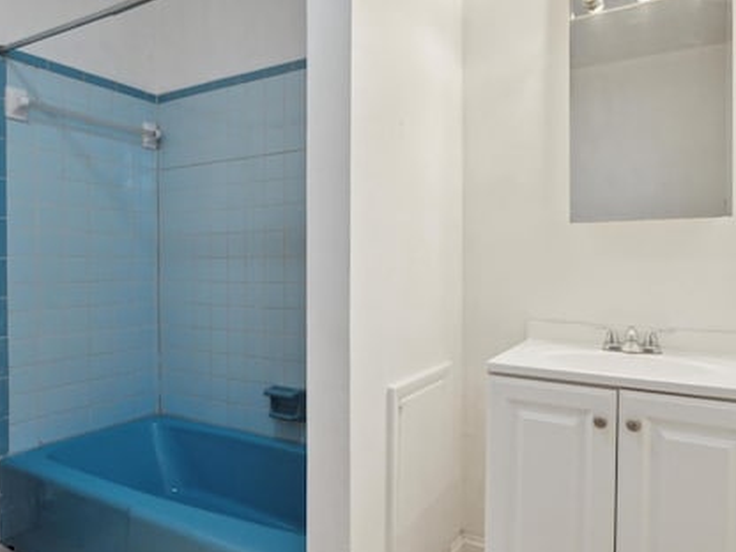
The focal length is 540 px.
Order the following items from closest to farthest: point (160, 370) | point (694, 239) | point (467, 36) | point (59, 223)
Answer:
point (694, 239)
point (467, 36)
point (59, 223)
point (160, 370)

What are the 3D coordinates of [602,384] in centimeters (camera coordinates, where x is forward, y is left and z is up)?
(133, -57, -27)

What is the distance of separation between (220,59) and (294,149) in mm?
668

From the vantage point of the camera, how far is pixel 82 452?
2.35m

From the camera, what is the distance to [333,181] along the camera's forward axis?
4.53 feet

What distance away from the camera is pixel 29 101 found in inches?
89.1

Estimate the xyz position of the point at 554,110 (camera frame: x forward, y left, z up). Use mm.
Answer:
(1818, -636, 564)

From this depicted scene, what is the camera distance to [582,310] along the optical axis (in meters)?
1.79

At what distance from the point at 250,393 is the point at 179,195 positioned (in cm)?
106

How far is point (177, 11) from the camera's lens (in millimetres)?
2711

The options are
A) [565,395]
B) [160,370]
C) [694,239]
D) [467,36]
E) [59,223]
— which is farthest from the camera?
[160,370]

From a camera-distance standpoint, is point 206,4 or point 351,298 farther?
point 206,4

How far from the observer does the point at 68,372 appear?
2.44m

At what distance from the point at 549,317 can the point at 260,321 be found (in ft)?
4.24

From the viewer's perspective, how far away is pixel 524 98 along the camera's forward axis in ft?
6.10

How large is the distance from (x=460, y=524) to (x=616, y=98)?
5.25ft

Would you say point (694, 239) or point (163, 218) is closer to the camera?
point (694, 239)

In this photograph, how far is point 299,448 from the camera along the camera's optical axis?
233 centimetres

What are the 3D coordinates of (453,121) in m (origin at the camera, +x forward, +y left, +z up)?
(1.91, -0.31, 0.55)

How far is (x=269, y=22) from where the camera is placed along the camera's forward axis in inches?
96.3

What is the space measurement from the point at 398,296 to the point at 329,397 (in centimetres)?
37

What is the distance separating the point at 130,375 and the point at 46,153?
3.66ft
